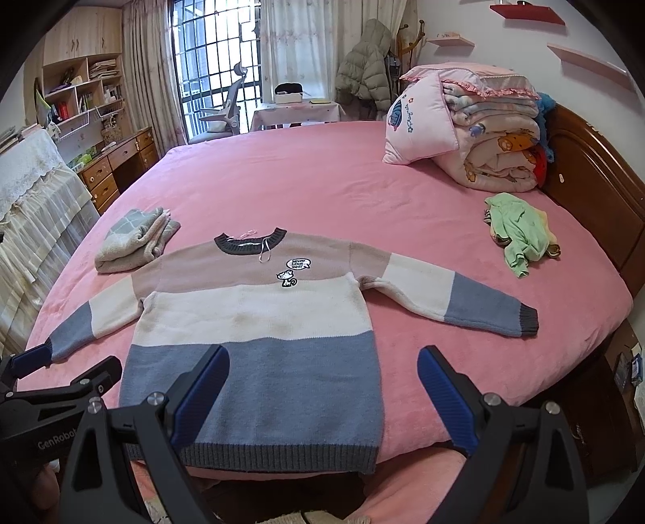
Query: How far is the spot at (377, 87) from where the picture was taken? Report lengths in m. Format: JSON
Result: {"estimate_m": 1.58}
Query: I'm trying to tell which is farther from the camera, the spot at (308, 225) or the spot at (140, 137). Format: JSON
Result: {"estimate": "spot at (140, 137)"}
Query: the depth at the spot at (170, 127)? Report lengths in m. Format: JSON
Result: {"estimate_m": 1.80}
